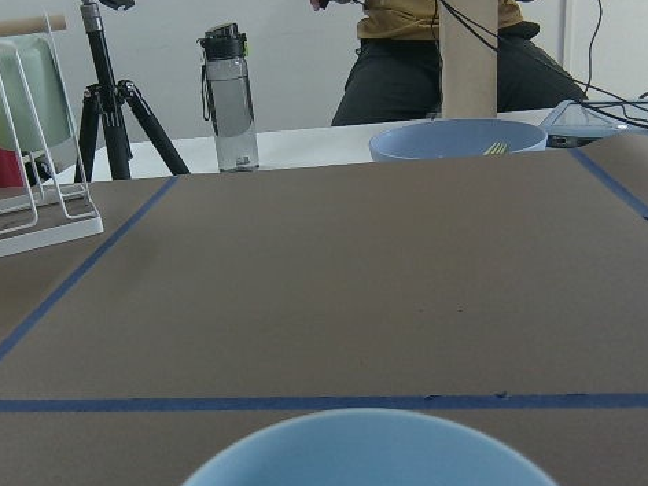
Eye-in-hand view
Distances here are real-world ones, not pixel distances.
[request] how far pixel (x=461, y=100) from pixel (x=324, y=456)
[reply] Going straight from pixel (x=461, y=100) to pixel (x=324, y=456) covers 1136 mm.
[request] how far pixel (x=7, y=372) from pixel (x=320, y=313)
[reply] Going straight from pixel (x=7, y=372) to pixel (x=320, y=313) covers 175 mm.
[request] how far pixel (x=500, y=423) from pixel (x=437, y=456)
[reply] Going straight from pixel (x=500, y=423) to pixel (x=437, y=456) covers 147 mm.
[request] Can you tell how far pixel (x=437, y=456) is from the camera?
[reply] Seen from the camera, pixel (x=437, y=456) lies at a depth of 136 mm.
[request] I want to know how far pixel (x=324, y=456) is from the camera.
[reply] From where the picture was taken, pixel (x=324, y=456) is about 139 mm away.
[request] Of pixel (x=461, y=100) and pixel (x=7, y=372), which has the smaller depth?
[reply] The nearer to the camera, of pixel (x=461, y=100) and pixel (x=7, y=372), is pixel (x=7, y=372).
[request] depth of pixel (x=320, y=313)
[reply] Pixel (x=320, y=313) appears at a camera distance of 371 mm.
